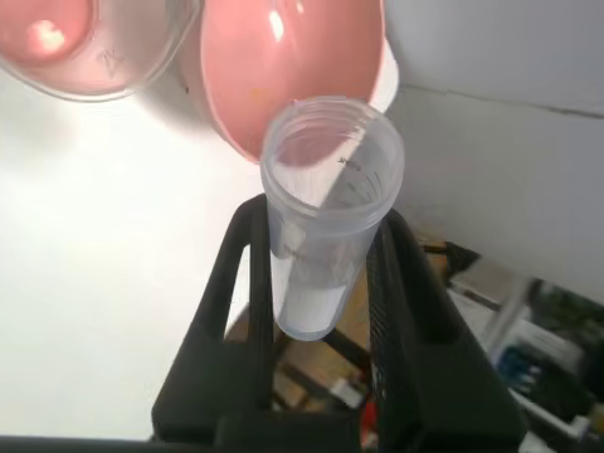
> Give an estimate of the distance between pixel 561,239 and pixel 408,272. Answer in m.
0.510 m.
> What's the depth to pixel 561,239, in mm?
513 mm.
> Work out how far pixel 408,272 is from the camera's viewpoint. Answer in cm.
9.7 cm.
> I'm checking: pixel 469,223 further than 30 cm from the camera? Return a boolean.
True
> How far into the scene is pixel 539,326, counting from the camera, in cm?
251.7 cm.
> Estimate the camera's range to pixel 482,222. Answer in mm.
610 mm.
